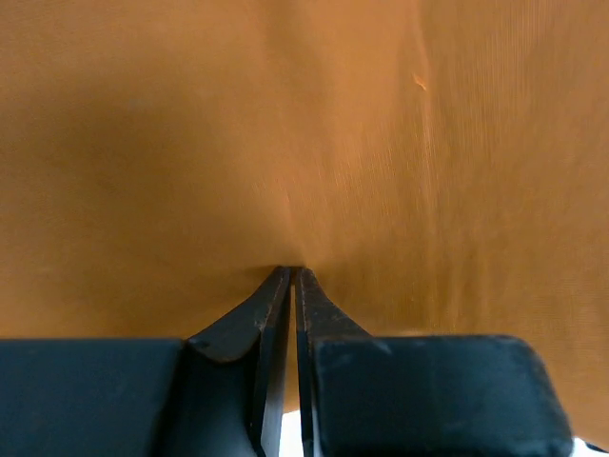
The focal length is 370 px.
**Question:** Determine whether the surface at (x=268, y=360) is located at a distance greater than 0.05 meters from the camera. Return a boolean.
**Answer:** true

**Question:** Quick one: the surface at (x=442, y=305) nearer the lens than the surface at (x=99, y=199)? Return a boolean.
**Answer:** false

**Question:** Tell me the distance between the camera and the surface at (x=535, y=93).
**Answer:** The surface at (x=535, y=93) lies at roughly 0.138 meters from the camera.

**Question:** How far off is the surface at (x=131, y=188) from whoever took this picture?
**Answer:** The surface at (x=131, y=188) lies at roughly 0.123 meters from the camera.

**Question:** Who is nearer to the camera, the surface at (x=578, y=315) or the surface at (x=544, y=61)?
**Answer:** Looking at the surface at (x=578, y=315) and the surface at (x=544, y=61), the camera sits closer to the surface at (x=544, y=61).

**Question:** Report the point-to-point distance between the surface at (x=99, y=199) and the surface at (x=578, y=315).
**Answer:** Taking depth into account, the surface at (x=99, y=199) and the surface at (x=578, y=315) are 0.203 meters apart.

